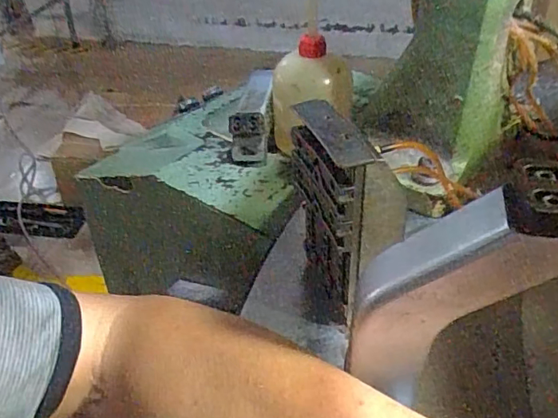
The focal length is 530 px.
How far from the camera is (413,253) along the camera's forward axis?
9.25 inches

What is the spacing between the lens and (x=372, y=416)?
9.25 inches

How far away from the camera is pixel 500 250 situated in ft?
0.670

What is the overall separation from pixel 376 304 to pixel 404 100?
29.5 centimetres

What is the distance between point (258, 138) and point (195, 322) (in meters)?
0.304

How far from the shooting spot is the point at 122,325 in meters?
0.290

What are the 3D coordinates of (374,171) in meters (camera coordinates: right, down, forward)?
(0.050, -0.019, 0.280)

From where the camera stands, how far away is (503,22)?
40.2 centimetres

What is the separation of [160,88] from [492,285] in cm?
281.7

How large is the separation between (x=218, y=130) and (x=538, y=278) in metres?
0.466

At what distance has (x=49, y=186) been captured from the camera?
2585 mm

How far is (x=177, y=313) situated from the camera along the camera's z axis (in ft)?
0.960

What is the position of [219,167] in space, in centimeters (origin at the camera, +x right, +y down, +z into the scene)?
(-6.2, -4.3, 56.3)

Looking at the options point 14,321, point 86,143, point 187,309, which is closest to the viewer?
point 14,321

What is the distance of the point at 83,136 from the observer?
2.478 meters

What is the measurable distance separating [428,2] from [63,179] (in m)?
2.396

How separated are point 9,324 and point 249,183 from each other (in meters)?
0.304

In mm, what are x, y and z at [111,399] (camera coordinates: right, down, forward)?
(-89, 102, 285)

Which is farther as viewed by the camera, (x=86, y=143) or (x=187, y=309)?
(x=86, y=143)

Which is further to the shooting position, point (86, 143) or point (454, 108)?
point (86, 143)

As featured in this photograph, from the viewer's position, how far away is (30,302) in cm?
27.9

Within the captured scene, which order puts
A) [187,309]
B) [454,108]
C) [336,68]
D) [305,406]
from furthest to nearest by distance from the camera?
[336,68] → [454,108] → [187,309] → [305,406]

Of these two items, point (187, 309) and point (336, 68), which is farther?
point (336, 68)
